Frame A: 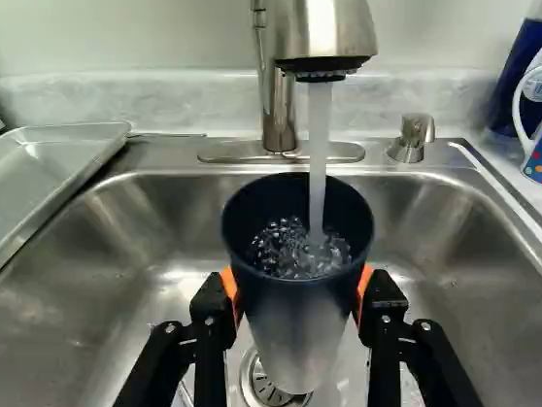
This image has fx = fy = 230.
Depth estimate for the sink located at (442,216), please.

Looks like 306 mm.

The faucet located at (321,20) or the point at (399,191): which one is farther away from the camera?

My answer is the point at (399,191).

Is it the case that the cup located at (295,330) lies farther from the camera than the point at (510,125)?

No.

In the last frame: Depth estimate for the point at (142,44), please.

It's roughly 388 mm from the lens.

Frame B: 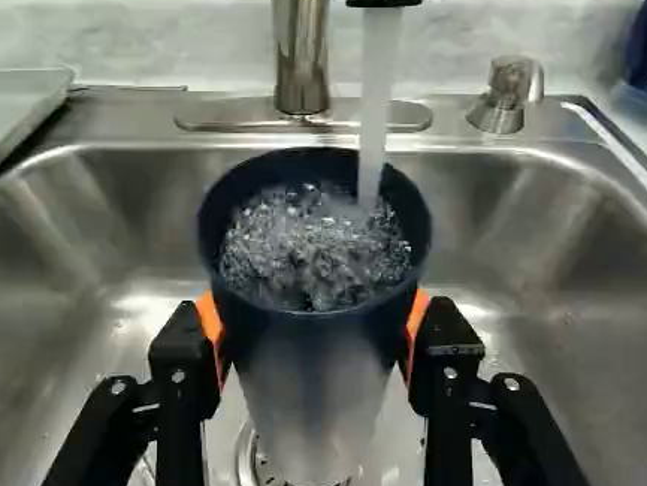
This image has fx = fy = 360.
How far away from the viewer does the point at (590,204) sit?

It's roughly 312 mm from the lens.

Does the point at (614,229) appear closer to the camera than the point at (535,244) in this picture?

Yes.

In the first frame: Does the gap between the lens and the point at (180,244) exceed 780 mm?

No.

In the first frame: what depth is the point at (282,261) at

About 140 mm from the camera.

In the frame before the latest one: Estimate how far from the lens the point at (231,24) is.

Somewhere near 360 mm.

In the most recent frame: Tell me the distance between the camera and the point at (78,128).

342 mm from the camera.

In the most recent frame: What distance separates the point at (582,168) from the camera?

Somewhere near 312 mm.

